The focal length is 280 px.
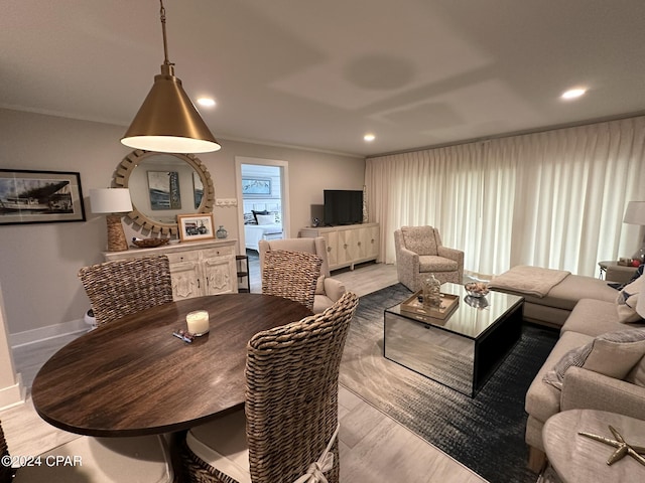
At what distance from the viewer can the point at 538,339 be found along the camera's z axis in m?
2.62

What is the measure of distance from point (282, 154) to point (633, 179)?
15.2 feet

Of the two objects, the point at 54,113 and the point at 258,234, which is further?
the point at 258,234

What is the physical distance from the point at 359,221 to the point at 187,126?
4.80m

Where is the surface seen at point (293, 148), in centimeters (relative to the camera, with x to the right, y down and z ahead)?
(-49, -158, 474)

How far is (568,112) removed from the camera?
3.11 meters

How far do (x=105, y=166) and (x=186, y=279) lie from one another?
1.51 metres

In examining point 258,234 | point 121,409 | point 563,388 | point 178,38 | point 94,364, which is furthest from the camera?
point 258,234

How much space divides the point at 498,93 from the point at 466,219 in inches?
104

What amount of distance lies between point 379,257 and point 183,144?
4931 millimetres

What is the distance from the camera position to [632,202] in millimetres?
2930

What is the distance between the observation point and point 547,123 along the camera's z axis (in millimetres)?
3572

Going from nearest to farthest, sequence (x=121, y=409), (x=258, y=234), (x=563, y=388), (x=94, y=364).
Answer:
1. (x=121, y=409)
2. (x=94, y=364)
3. (x=563, y=388)
4. (x=258, y=234)

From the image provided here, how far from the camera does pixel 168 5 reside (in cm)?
132

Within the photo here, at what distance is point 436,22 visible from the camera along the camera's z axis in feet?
4.95

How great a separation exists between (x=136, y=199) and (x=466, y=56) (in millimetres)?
3528

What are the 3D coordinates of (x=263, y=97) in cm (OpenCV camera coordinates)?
(-53, -130, 251)

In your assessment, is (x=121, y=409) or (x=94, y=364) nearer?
(x=121, y=409)

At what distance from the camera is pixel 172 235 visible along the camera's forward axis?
3.59 metres

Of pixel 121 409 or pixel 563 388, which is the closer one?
pixel 121 409

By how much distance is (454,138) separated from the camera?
14.4 ft

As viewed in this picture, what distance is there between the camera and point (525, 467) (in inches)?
55.1

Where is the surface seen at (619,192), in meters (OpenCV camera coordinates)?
(3.70, -0.61, 3.49)
